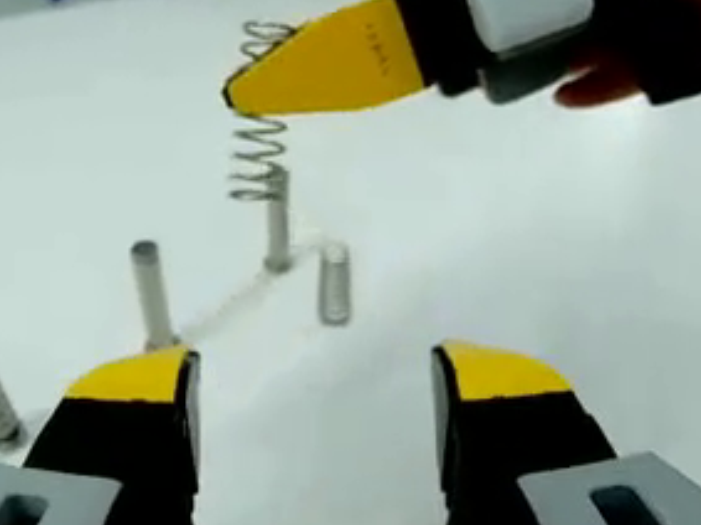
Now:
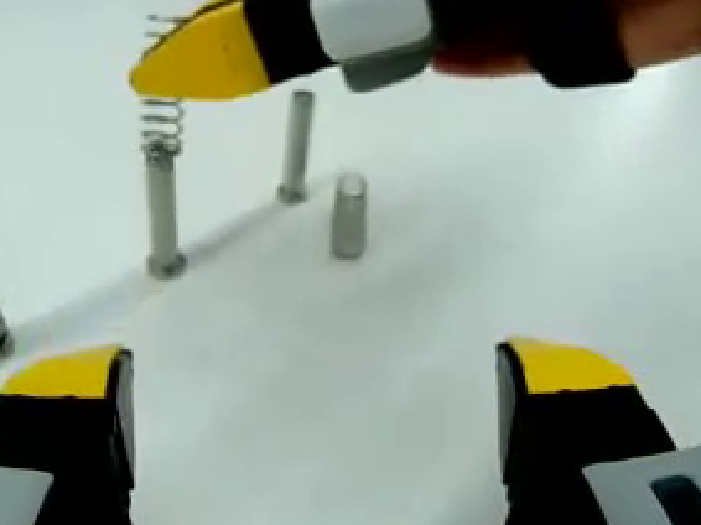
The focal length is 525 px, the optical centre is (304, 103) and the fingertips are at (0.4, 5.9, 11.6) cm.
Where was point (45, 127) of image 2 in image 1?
[37, 217]
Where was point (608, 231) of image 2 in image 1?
[596, 266]
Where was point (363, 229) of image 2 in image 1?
[349, 294]
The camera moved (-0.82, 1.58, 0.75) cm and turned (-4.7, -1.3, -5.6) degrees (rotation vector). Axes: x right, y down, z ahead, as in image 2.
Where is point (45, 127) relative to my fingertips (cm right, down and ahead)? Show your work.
Same point in image 1: (37, 217)
Lens distortion: too large to triangulate
Depth ≈ 31.0 cm
Right of the camera ≈ -16.7 cm
Down from the camera ≈ 1.5 cm
Offset = (right, down, depth) - fingertips = (-16.7, 1.5, 31.0) - (0.4, 5.9, 11.6) = (-17.1, -4.4, 19.4) cm
Would the fingertips close on that exact spot? no
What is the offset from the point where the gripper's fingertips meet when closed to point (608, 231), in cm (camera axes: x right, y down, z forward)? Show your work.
Same point in image 1: (596, 266)
Lens distortion: too large to triangulate
Depth ≈ 26.4 cm
Right of the camera ≈ 17.8 cm
Down from the camera ≈ 7.5 cm
Offset = (right, down, depth) - fingertips = (17.8, 7.5, 26.4) - (0.4, 5.9, 11.6) = (17.4, 1.6, 14.8) cm
Would the fingertips close on that exact spot? no
